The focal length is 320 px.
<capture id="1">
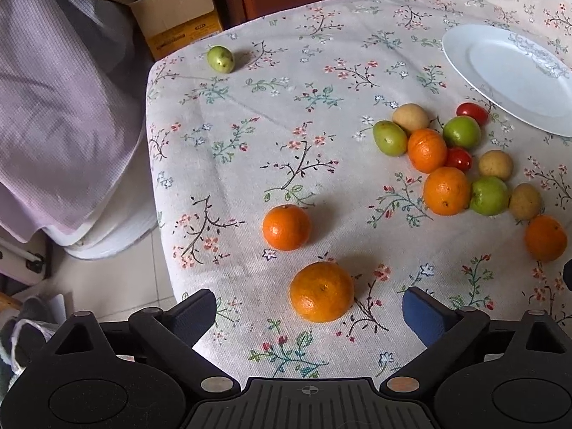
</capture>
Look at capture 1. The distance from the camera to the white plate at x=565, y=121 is 24 cm.
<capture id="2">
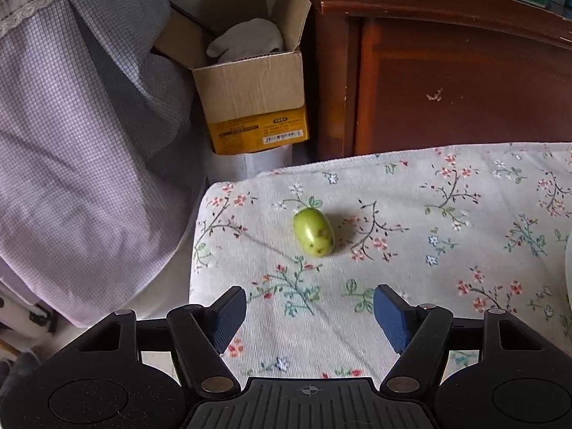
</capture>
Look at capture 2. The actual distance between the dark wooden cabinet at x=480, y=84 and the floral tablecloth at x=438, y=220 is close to 12 cm.
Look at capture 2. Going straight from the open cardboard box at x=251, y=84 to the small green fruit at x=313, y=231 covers 21 cm.
